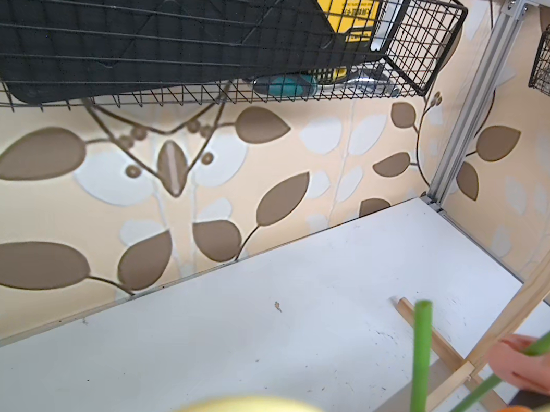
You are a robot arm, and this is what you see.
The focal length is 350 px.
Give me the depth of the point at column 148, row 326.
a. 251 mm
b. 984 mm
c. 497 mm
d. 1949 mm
c.
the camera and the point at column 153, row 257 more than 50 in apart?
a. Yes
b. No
b.
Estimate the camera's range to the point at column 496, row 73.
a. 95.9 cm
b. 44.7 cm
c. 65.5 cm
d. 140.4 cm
c.
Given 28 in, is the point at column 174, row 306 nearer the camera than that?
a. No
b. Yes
b.
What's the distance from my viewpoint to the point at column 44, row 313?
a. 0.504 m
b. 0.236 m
a.
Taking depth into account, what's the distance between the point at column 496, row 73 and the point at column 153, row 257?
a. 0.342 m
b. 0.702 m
b.
